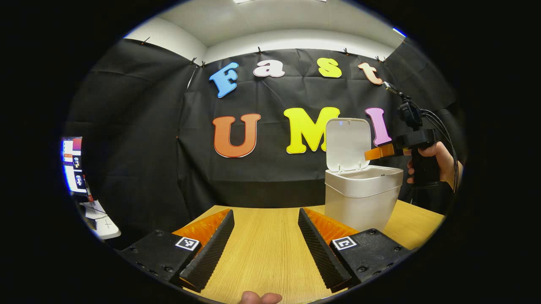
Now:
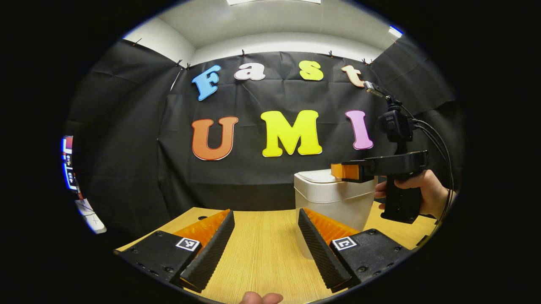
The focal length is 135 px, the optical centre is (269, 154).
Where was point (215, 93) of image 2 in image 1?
[235, 90]
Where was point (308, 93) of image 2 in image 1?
[329, 90]
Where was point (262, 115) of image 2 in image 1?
[285, 112]
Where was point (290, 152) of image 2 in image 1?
[313, 148]
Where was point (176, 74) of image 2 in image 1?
[191, 72]
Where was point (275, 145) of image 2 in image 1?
[299, 142]
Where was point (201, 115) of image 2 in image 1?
[222, 112]
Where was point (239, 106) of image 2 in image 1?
[261, 103]
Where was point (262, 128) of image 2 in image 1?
[285, 124]
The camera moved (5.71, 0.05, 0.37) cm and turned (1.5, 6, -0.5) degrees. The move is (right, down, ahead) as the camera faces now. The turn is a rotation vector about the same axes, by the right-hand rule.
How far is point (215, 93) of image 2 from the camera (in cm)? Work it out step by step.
In image 1: (235, 90)
Lens distortion: too large to triangulate
Estimated depth ≈ 76.2 cm
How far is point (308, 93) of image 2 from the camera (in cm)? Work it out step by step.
In image 1: (329, 90)
Lens distortion: too large to triangulate
Estimated depth ≈ 76.3 cm
